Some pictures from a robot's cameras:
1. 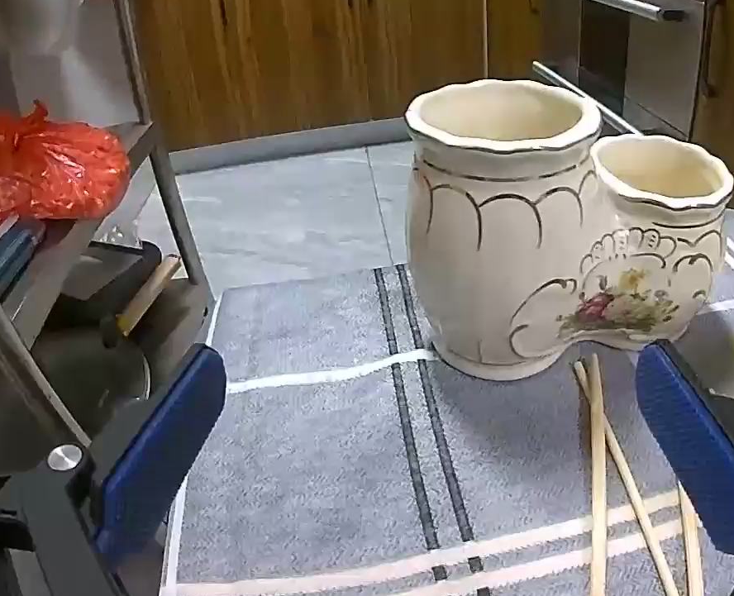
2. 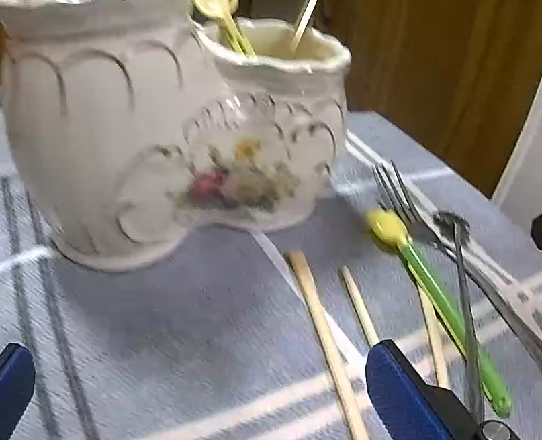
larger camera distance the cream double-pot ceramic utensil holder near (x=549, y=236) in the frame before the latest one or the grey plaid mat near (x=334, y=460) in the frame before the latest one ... The grey plaid mat
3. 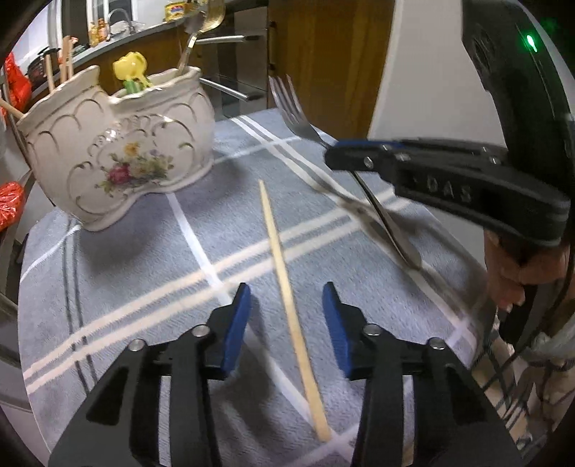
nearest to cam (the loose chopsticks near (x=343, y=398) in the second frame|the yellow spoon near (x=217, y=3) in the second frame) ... The loose chopsticks
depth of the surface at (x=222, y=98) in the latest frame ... 0.82 metres
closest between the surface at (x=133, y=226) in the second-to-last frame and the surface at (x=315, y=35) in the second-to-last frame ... The surface at (x=133, y=226) in the second-to-last frame
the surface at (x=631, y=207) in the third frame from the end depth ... 0.20 metres
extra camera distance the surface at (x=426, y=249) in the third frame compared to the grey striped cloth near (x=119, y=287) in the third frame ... 0.03 metres
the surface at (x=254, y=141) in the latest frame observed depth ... 0.23 metres
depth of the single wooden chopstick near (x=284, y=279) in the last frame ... 0.14 metres
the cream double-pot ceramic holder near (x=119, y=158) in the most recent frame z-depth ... 0.12 metres
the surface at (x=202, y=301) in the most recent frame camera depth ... 0.12 metres
